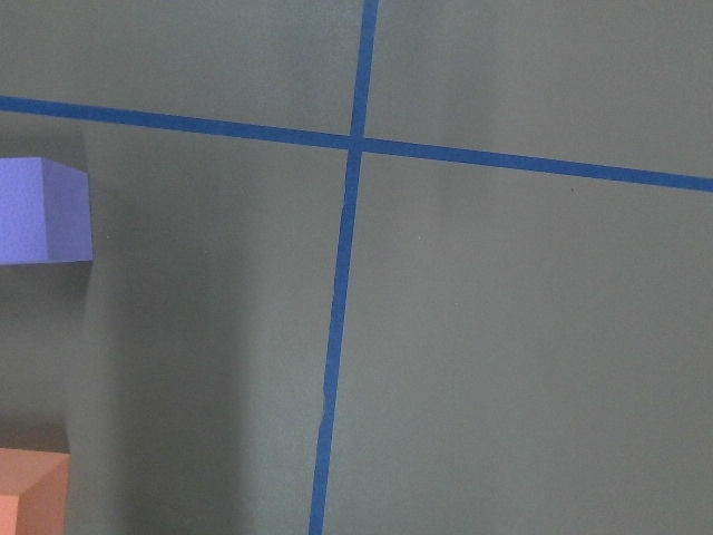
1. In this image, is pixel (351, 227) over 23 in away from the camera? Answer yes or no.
no
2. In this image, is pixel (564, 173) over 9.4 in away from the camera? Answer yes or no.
yes
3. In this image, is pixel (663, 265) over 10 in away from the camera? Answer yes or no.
yes
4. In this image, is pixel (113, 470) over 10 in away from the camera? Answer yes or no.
yes
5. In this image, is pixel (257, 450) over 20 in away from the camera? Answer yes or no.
no
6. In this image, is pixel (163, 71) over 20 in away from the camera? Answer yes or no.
no
